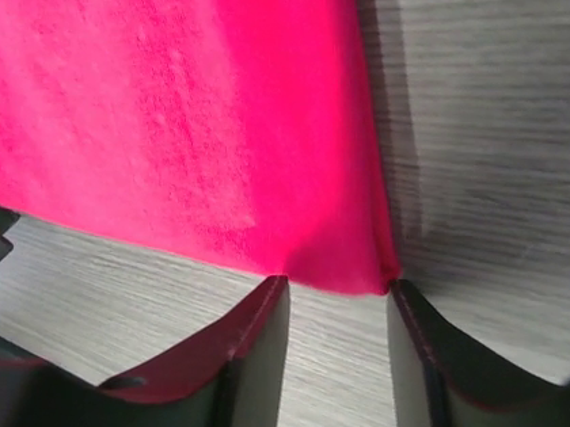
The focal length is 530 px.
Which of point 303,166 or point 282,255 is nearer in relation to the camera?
point 303,166

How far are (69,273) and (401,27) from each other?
23.2cm

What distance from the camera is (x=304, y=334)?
0.187m

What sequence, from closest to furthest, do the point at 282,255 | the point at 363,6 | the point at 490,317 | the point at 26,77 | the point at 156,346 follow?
the point at 363,6 < the point at 490,317 < the point at 282,255 < the point at 26,77 < the point at 156,346

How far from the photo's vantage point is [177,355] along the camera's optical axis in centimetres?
9.0

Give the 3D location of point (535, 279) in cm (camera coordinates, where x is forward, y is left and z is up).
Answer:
(11.9, -5.9, -1.6)

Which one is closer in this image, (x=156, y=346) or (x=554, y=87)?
(x=554, y=87)

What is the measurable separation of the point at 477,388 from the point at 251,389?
38 millimetres

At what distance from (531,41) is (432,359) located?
0.061m

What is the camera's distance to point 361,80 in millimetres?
115

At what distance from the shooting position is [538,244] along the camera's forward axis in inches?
4.49

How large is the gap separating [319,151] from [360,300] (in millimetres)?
56

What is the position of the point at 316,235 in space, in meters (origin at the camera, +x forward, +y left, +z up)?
(0.140, -0.009, -0.006)

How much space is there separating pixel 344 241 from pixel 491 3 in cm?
6.6

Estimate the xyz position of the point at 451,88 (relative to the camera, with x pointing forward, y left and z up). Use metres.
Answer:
(0.109, -0.035, 0.026)

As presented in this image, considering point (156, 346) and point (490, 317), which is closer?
point (490, 317)

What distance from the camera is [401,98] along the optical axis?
4.61 inches

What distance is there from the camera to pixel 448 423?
61 mm

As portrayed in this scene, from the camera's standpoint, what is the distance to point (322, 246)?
5.56 inches

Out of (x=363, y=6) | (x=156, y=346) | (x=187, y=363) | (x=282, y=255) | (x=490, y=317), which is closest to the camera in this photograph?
(x=187, y=363)

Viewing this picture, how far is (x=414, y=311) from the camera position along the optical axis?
10.9 cm

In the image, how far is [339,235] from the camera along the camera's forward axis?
0.444 feet
